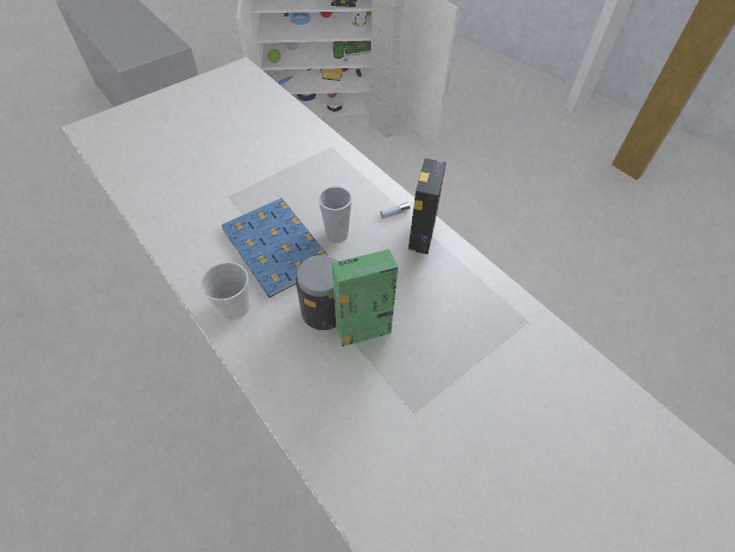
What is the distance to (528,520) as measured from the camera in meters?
0.716

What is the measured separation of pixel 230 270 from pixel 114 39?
1.947 meters

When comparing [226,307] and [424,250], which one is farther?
[424,250]

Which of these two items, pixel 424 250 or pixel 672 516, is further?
pixel 424 250

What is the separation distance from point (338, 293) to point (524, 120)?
7.556ft

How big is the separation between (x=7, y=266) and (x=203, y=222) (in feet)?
4.992

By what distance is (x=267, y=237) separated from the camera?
1.005 meters

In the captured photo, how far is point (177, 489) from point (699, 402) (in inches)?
70.27

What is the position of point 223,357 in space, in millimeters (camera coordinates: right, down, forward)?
(-253, 143, 862)

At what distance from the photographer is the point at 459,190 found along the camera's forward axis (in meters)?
2.344

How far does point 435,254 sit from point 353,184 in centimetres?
26.3

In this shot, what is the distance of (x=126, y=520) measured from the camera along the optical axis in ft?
4.866

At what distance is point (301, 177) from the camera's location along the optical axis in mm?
1134

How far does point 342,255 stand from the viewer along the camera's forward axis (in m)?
1.000

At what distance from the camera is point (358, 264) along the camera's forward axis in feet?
2.415

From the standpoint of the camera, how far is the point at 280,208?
3.458 ft

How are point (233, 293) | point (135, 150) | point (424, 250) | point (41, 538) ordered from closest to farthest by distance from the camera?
point (233, 293)
point (424, 250)
point (135, 150)
point (41, 538)

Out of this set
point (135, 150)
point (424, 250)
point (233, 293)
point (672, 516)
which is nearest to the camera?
point (672, 516)

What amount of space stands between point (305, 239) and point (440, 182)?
0.299 metres

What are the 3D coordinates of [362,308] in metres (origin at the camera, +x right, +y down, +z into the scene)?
(-0.009, 0.052, 0.794)

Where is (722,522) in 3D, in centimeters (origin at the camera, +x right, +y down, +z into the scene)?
(51.7, 35.8, 71.9)

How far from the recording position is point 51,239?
2.132m

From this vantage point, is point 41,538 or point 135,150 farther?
point 41,538
